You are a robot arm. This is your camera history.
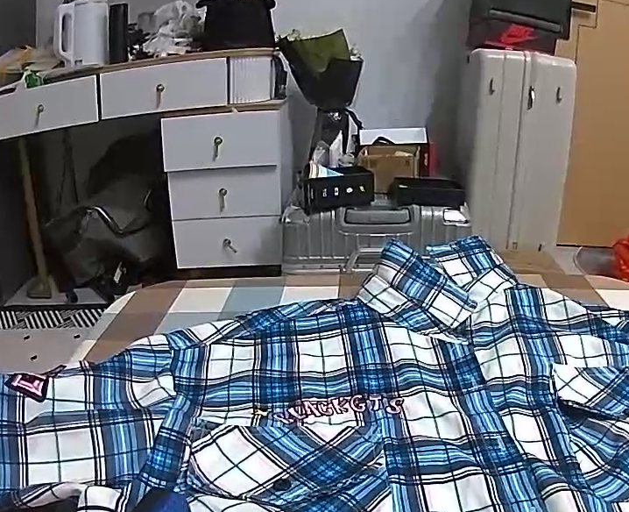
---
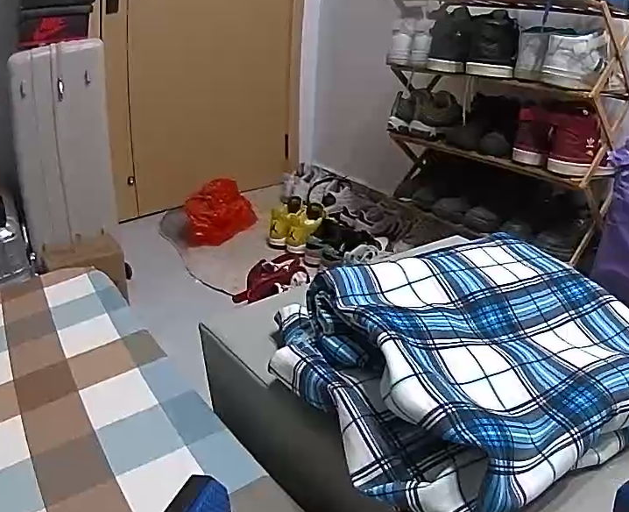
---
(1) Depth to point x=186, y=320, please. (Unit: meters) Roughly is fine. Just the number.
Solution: 1.39
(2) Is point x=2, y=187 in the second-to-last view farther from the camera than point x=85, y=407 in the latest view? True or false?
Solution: true
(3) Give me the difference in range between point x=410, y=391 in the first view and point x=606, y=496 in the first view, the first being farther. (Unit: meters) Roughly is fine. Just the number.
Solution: 0.13
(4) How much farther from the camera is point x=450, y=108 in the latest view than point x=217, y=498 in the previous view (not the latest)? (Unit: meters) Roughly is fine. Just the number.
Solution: 1.10
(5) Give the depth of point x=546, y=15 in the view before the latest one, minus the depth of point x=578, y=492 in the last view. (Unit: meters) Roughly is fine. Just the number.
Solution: 1.01
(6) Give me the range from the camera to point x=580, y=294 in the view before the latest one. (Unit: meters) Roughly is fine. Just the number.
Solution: 0.57
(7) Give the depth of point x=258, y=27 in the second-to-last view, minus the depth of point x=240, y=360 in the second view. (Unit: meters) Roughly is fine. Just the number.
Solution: 0.93
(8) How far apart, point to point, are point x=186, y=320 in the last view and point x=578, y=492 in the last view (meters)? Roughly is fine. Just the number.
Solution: 1.20
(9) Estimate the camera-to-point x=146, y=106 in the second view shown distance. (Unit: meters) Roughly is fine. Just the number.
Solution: 1.93
